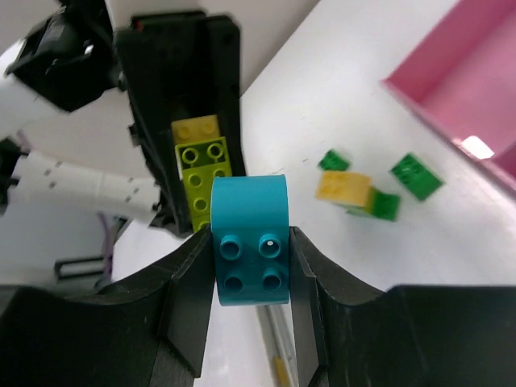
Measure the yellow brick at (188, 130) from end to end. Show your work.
True size ≈ 3.1 cm
Edge pixels: (172, 133), (218, 126)
Apparent size = sqrt((218 - 172)^2 + (133 - 126)^2) = 47 px
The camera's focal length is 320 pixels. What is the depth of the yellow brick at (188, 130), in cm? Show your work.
Depth = focal length * true size / apparent size = 320 * 3.1 / 47 = 21.1 cm
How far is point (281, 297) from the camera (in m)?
0.138
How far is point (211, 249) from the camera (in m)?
0.127
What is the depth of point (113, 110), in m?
0.704
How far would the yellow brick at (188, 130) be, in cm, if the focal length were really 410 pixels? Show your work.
Depth = focal length * true size / apparent size = 410 * 3.1 / 47 = 27.0 cm
